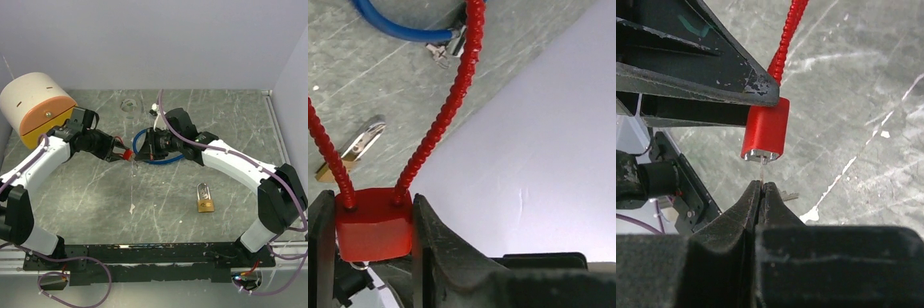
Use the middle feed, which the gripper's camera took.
Say the depth of pixel (581,12). Round it. Tell me briefly. 72 centimeters from the camera.
Distance from the red lock located at (374,235) to pixel (406,121)? Round it. Tell me briefly. Approximately 40 centimeters.
How far off is the red lock located at (374,235) from whoever took this picture? Round it. Tell me briefly. Estimated at 14 centimeters.
Is pixel (424,63) or pixel (406,121) the nearer one? Tell me briefly. Looks like pixel (424,63).
